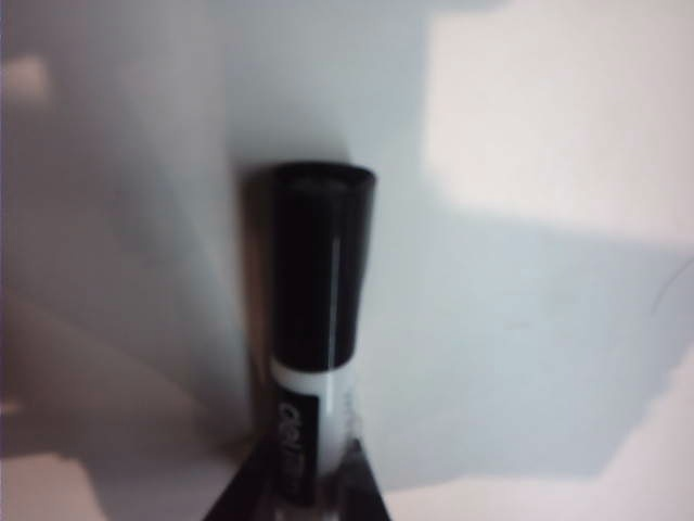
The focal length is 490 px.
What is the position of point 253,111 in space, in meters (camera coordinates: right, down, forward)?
(-0.015, -0.022, 0.073)

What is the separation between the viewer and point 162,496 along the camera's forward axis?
4.24 inches

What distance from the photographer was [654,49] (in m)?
0.080

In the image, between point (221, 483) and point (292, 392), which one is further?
point (221, 483)

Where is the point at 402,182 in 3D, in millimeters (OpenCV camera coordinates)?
(8, -13, 83)

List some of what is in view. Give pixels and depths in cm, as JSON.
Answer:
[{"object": "black cap", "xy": [320, 261], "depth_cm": 7.2}]

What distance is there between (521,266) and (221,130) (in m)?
0.060

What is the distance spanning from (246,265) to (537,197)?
2.09 inches

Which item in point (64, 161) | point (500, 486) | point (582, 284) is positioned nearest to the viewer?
point (64, 161)

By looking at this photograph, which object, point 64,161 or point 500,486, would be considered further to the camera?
point 500,486

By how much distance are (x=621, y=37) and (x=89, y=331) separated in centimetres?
10.1

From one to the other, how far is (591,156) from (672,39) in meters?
0.021

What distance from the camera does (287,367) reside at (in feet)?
0.267

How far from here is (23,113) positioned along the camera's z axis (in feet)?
0.224

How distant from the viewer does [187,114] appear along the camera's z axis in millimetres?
72

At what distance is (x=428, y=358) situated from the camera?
103 millimetres

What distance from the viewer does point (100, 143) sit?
7.2 cm

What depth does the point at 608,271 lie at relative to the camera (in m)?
0.100
